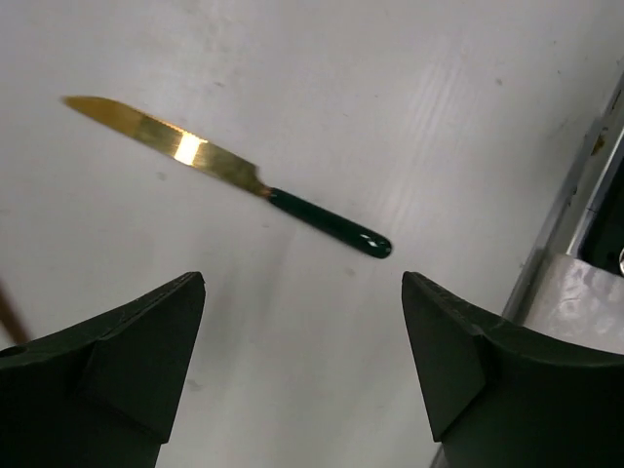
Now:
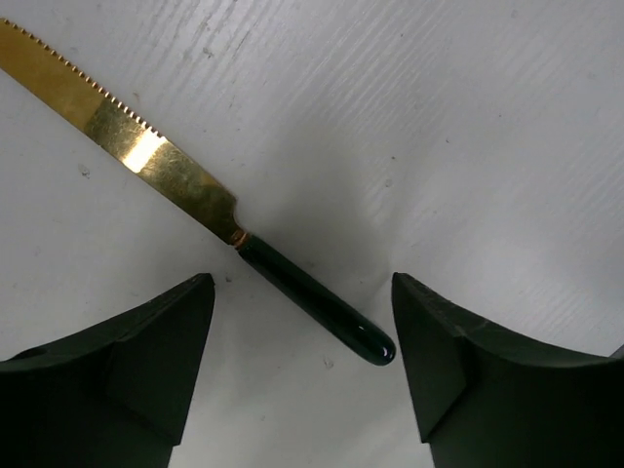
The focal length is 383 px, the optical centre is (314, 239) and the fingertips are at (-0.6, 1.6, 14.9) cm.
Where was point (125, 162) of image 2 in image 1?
[176, 158]
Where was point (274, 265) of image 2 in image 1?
[294, 204]
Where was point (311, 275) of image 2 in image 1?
[320, 206]
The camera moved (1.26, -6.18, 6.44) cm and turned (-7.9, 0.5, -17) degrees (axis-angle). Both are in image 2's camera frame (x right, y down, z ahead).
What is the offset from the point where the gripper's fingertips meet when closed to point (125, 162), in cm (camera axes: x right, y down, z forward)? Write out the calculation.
Match in image 1: (176, 158)
Lens distortion: small
With the camera's turn undone = (176, 158) rotated by (7.9, -0.5, 17) degrees = (205, 61)
Shift in y = 61 - 162 = -101 px
Pixels from centre = 61 - 239 = -178 px
Depth = (focal length × move down - pixels from centre × move ahead) / shift = (383 × (-6.18) - (-178) × 6.44) / (-101) = (-2366.94 - (-1146.32)) / (-101) = -1220.62 / (-101) = 12.1 cm
Right of the camera = (x - centre x) × depth / focal length = (125 - 314) × 12.1 / 383 = -6.0 cm
Down from the camera = (y - centre y) × depth / focal length = (162 - 239) × 12.1 / 383 = -2.4 cm
Offset = (right, down, depth) - fingertips = (-6.0, -2.4, 12.1) - (-0.6, 1.6, 14.9) = (-5.4, -4.0, -2.8) cm
Would the fingertips close on that exact spot? no
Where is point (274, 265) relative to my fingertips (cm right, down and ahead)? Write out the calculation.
Match in image 1: (294, 204)
Lens distortion: small
With the camera's turn undone = (294, 204) rotated by (7.9, -0.5, 17) degrees = (309, 146)
Shift in y = 146 - 265 = -119 px
Pixels from centre = 146 - 239 = -93 px
Depth = (focal length × move down - pixels from centre × move ahead) / shift = (383 × (-6.18) - (-93) × 6.44) / (-119) = (-2366.94 - (-598.92)) / (-119) = -1768.02 / (-119) = 14.9 cm
Right of the camera = (x - centre x) × depth / focal length = (274 - 314) × 14.9 / 383 = -1.6 cm
Down from the camera = (y - centre y) × depth / focal length = (265 - 239) × 14.9 / 383 = 1.0 cm
Offset = (right, down, depth) - fingertips = (-1.6, 1.0, 14.9) - (-0.6, 1.6, 14.9) = (-1.0, -0.6, 0.0) cm
Would the fingertips close on that exact spot? yes
